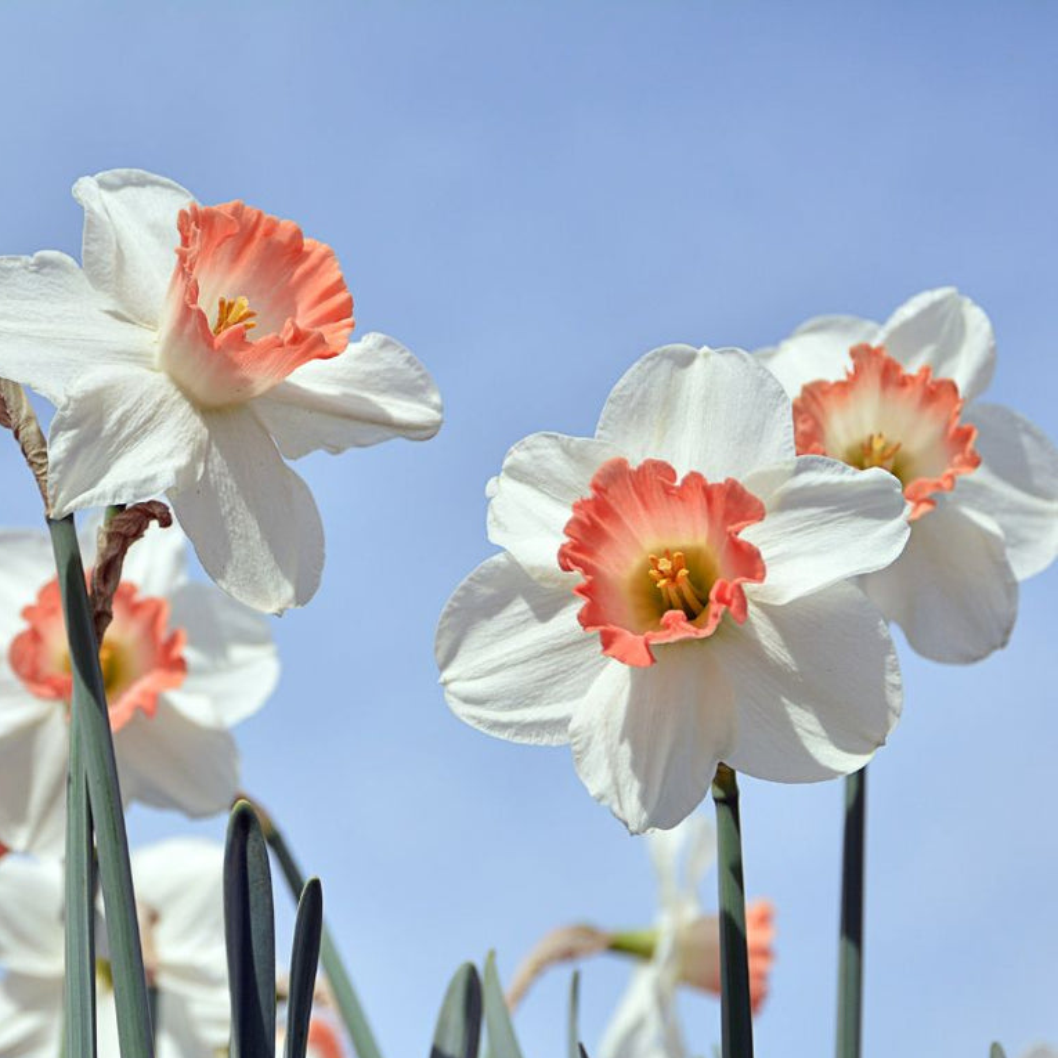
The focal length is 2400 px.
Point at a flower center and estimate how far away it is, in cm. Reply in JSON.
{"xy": [659, 555], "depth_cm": 48.0}
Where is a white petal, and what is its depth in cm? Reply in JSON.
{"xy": [251, 517], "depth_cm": 46.6}
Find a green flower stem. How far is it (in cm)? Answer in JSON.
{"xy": [350, 1015], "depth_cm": 59.9}
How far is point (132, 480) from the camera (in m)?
0.45
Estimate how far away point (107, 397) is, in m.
0.45
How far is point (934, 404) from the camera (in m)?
0.56
